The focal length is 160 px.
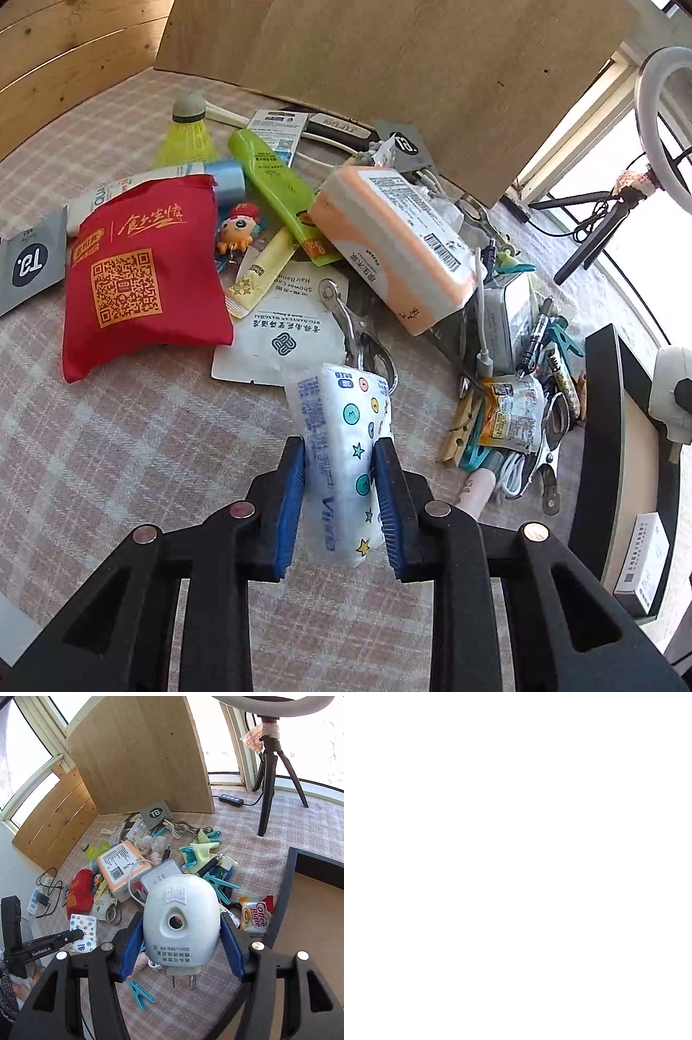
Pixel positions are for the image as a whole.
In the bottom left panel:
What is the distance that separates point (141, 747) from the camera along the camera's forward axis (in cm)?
32.2

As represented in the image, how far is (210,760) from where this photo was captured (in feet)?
1.312

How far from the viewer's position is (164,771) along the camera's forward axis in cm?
34.9

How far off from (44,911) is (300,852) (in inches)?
30.74

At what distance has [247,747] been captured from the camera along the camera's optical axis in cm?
26.5

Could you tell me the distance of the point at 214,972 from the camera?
0.192m

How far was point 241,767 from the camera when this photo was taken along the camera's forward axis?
33.6 centimetres

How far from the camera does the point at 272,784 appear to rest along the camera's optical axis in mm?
218

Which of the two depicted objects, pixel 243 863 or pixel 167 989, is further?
pixel 243 863

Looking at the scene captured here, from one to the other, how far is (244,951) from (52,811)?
78.7 centimetres

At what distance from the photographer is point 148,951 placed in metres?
0.093

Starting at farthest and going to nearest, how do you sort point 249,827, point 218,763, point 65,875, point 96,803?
point 96,803
point 65,875
point 218,763
point 249,827

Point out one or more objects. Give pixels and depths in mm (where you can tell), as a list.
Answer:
- dark-rimmed container [340,934]
- Coffee mate sachet [257,918]: 200 mm
- tripod [269,776]: 212 mm
- white plug-in night light [182,921]: 94 mm

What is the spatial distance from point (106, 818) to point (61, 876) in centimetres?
30.3

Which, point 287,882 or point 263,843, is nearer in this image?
point 287,882

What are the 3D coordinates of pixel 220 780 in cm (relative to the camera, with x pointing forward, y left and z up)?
(41.4, -13.6, 25.8)

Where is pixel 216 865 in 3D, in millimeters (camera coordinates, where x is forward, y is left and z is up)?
(264, -74, 5)

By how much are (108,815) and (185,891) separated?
0.650 metres
